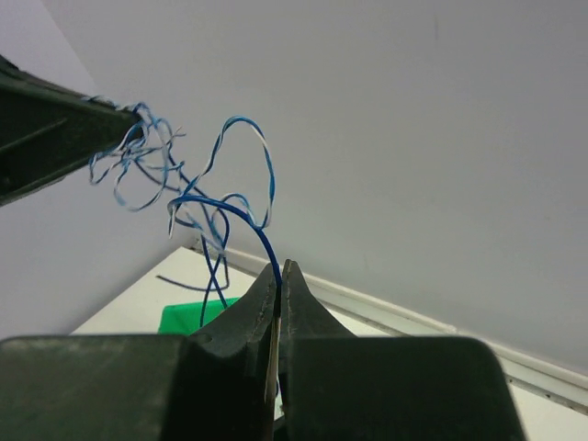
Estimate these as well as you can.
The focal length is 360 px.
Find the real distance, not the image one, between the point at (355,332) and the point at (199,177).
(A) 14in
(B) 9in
(A)

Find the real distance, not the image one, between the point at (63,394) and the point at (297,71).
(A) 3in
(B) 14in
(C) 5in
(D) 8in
(B)

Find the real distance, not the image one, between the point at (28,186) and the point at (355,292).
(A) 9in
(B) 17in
(B)

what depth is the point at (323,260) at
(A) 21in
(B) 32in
(A)

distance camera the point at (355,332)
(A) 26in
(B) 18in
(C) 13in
(B)

